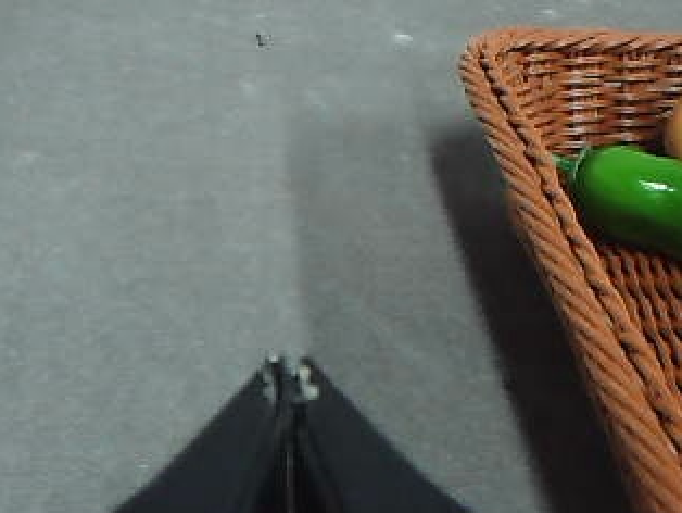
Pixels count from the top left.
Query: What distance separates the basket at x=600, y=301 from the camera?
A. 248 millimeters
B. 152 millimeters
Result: A.
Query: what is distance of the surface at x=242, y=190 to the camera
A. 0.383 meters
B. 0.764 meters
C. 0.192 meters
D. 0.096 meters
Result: A.
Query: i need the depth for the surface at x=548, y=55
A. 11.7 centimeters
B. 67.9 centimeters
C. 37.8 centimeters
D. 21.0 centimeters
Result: C.
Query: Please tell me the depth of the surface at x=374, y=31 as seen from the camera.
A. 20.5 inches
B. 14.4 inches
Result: A.
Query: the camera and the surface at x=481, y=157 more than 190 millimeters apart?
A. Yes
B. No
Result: A.
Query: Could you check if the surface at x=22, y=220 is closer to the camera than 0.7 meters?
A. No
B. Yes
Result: B.
